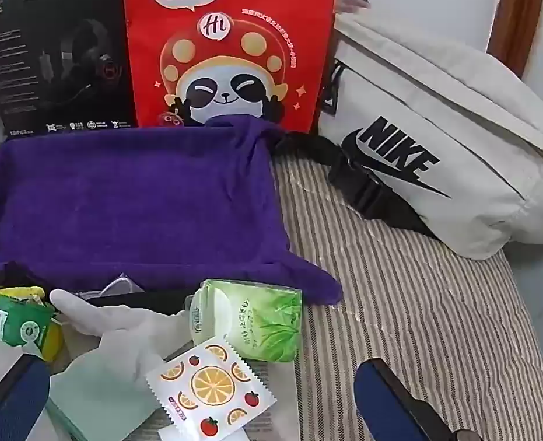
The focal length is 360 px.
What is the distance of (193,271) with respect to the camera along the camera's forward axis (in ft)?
0.872

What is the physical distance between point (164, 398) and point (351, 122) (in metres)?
0.341

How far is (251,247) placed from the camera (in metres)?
0.327

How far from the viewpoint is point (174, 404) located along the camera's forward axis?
19.5 cm

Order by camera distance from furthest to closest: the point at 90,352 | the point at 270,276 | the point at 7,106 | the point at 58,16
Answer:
the point at 7,106
the point at 58,16
the point at 270,276
the point at 90,352

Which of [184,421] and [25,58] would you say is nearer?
[184,421]

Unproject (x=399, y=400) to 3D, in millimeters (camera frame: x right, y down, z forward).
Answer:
(36, 46, 83)

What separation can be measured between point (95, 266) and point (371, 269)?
0.823 feet

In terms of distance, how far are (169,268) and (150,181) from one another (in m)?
0.149

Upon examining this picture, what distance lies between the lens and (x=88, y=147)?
0.387 meters

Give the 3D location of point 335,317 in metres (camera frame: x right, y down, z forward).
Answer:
(0.056, 0.080, 0.295)

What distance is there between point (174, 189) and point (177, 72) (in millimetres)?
142

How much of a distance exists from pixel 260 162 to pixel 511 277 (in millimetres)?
333

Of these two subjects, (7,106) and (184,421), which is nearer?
(184,421)

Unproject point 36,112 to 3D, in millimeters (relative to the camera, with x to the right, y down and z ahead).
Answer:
(-312, -158, 399)

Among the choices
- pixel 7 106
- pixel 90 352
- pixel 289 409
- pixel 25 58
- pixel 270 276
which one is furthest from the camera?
pixel 7 106

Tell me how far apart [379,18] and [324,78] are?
0.103 metres

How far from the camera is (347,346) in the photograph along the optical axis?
27.7 cm

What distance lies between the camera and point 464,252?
368 millimetres

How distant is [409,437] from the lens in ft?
0.243

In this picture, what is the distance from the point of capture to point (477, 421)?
23.9 centimetres

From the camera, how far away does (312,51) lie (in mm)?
376

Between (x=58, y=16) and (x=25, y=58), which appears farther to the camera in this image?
(x=25, y=58)
